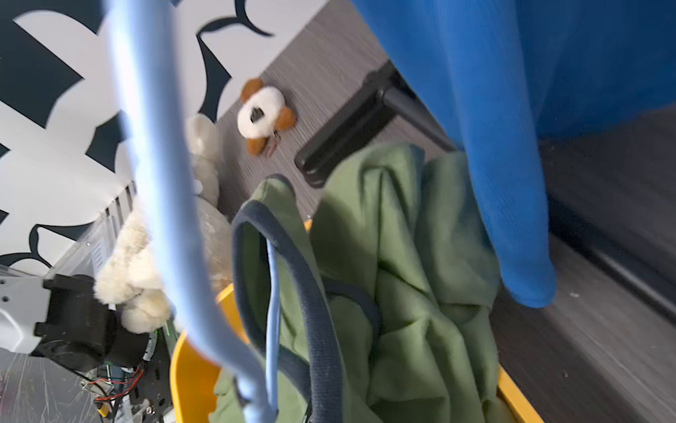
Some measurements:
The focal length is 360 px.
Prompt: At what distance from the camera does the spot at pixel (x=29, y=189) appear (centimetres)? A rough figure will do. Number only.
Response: 54

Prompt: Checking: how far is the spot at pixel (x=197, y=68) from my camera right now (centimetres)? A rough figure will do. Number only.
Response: 59

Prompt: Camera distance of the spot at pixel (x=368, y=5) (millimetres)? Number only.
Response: 176

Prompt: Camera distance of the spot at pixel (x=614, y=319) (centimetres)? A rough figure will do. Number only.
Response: 27

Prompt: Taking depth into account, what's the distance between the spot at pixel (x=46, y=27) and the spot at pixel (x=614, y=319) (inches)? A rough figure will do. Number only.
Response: 26

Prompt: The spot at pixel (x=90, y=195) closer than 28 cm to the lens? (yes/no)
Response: No.

